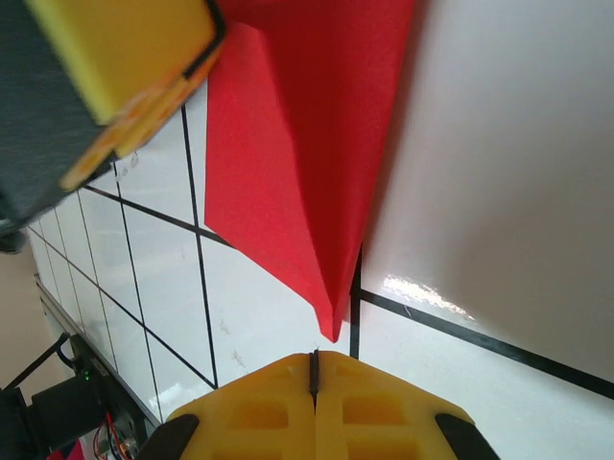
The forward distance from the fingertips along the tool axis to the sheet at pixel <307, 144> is 2 inches.
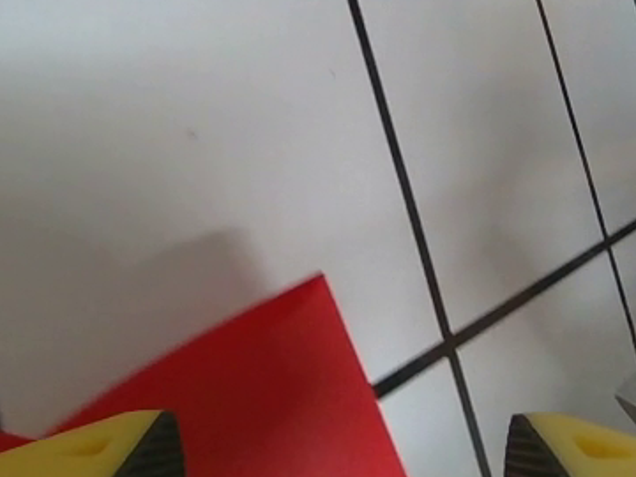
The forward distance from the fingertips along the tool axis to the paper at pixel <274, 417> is 1 inch.
